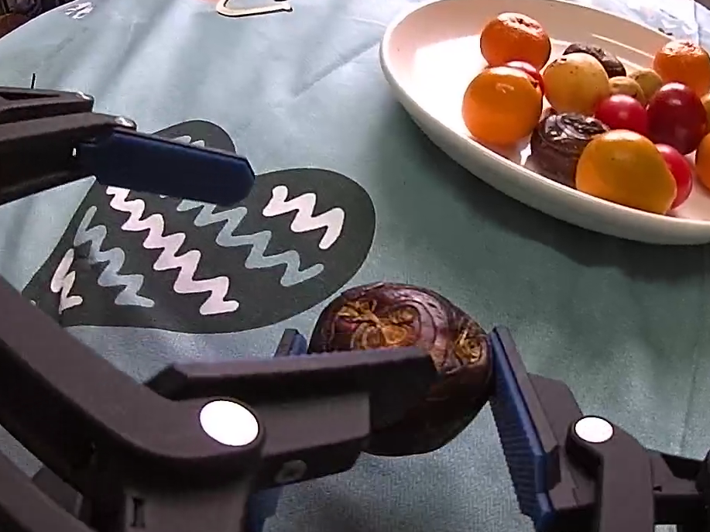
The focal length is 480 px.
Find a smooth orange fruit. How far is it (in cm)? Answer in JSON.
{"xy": [502, 104], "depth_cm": 20.7}
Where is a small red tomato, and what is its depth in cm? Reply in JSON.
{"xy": [619, 111], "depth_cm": 21.7}
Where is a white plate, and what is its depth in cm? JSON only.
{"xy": [429, 51], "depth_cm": 28.3}
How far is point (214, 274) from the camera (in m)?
0.170
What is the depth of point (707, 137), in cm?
20.9
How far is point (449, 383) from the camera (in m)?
0.099
